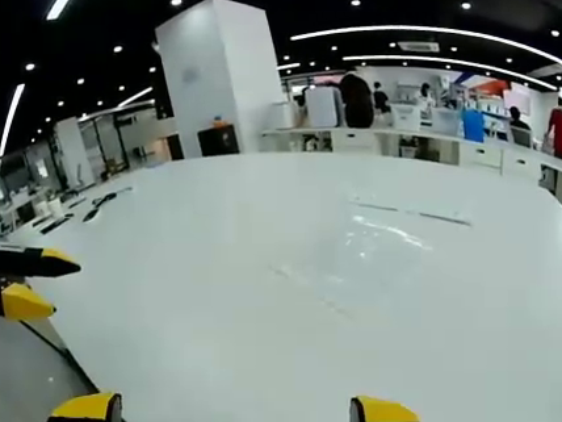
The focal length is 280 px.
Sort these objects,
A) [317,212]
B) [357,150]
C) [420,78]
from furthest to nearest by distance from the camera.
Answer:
[420,78] → [357,150] → [317,212]

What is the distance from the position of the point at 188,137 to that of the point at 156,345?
3386mm

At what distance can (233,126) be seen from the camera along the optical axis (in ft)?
9.595

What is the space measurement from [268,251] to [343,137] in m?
2.269

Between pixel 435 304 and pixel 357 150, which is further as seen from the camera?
pixel 357 150

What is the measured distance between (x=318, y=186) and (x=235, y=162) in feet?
2.042

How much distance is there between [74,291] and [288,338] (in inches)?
15.51

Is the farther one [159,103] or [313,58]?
[313,58]

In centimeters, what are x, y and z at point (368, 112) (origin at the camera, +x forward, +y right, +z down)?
(262.6, 90.7, -102.5)

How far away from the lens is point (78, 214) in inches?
36.12

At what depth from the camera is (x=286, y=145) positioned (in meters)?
3.538

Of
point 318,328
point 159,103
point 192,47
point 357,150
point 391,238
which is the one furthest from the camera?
point 159,103

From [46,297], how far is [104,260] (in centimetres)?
14.8

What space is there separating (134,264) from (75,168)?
20.373 feet

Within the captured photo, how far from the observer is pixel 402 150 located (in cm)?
480.6

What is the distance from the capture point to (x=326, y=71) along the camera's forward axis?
608.8 centimetres

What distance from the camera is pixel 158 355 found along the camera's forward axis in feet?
0.809

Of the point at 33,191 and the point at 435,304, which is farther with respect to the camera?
the point at 33,191

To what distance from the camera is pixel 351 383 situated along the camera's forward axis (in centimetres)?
20.5

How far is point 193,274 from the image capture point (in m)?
0.401

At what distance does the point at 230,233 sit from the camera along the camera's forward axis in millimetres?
524

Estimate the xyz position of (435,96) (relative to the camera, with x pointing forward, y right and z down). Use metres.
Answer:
(5.706, 3.865, -2.968)

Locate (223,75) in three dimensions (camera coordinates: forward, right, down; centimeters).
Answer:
(277.1, -55.4, -152.2)
